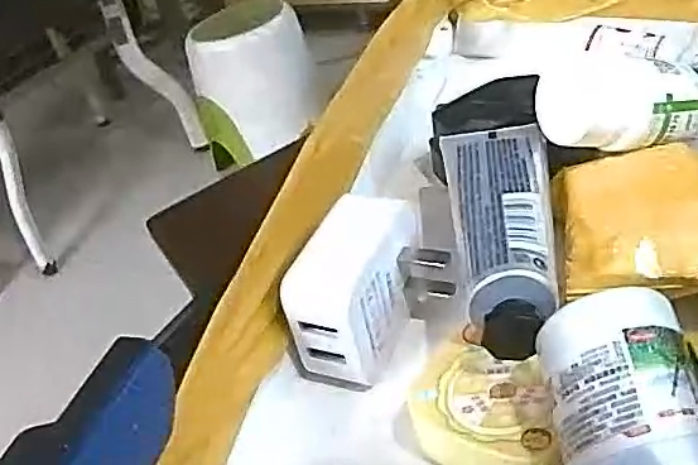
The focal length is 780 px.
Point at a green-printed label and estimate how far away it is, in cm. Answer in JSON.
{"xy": [630, 428], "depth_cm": 13.7}
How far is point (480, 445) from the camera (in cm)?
16.8
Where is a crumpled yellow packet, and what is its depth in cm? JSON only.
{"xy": [655, 233], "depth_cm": 20.2}
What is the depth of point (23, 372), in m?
1.31
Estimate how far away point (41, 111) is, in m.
2.42
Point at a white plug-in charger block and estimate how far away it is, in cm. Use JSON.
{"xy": [346, 289], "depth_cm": 18.9}
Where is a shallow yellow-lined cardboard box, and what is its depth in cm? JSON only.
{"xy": [274, 258], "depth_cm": 20.4}
